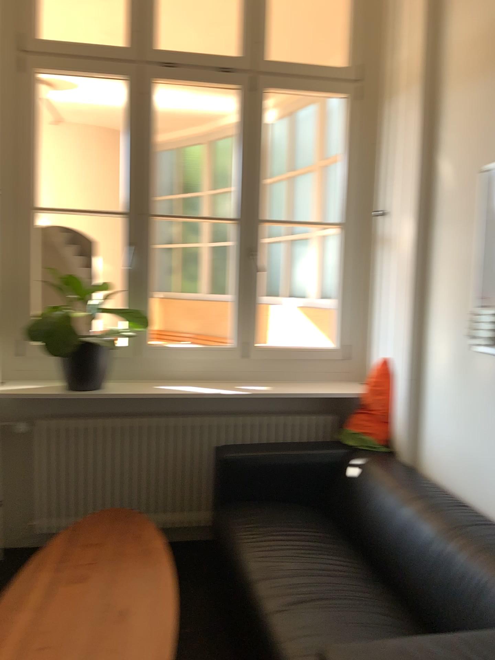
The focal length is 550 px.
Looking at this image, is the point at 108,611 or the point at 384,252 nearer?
the point at 108,611

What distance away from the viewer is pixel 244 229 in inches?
121

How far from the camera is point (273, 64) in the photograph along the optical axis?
10.1ft

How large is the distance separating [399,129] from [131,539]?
91.3 inches

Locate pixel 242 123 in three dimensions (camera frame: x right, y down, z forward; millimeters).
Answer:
(-35, -1142, 3070)

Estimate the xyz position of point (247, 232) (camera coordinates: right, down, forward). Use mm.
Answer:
(-6, -539, 3082)

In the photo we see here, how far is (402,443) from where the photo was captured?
8.88 feet

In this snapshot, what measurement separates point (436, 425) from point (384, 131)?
5.34 ft

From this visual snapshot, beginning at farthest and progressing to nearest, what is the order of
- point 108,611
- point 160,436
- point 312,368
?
1. point 312,368
2. point 160,436
3. point 108,611

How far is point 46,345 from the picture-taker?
2.65 meters

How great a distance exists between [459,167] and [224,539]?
6.04 ft

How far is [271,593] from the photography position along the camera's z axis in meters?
1.81

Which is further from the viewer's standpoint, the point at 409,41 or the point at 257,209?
the point at 257,209

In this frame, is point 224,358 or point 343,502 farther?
point 224,358

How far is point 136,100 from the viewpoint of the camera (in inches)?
118

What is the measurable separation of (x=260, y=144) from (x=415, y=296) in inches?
48.7

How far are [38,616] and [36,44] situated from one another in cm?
269

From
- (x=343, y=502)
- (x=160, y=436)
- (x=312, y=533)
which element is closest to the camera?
(x=312, y=533)

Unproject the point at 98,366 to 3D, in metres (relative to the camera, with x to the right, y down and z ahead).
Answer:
(-0.74, 0.19, 2.72)

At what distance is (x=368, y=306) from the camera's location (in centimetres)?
320

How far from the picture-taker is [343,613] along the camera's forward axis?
1720mm

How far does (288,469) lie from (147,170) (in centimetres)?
177

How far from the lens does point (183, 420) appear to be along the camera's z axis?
3021 millimetres
